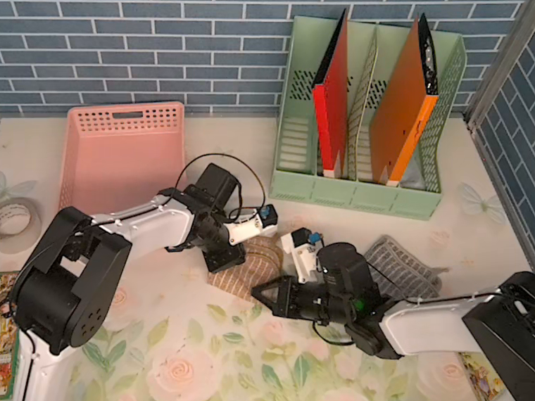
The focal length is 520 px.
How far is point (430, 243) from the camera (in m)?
1.022
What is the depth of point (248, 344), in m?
0.888
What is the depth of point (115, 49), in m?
1.123
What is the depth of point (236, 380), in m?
0.850
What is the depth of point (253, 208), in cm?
88.3
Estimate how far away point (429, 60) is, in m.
0.890
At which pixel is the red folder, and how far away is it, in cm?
(330, 86), 88.8 cm
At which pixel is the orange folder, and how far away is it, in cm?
(401, 115), 86.5 cm
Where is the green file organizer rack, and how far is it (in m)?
(373, 51), 1.051 m
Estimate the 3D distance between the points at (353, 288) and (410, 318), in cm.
10.1
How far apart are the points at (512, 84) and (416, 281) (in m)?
0.522
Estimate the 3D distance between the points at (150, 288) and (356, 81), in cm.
61.4
